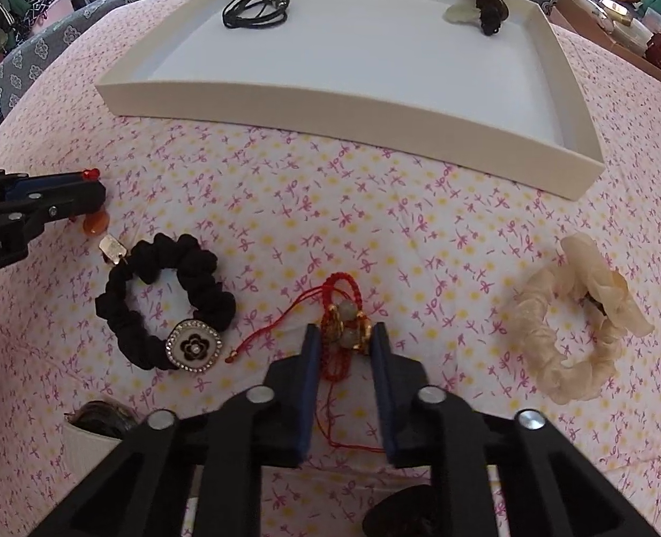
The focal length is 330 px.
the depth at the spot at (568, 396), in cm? 9.8
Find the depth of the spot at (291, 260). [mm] 146
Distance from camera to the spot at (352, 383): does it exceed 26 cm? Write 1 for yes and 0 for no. 0
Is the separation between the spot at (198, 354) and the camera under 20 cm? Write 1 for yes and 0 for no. 1
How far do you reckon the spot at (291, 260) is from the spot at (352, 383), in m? 0.059
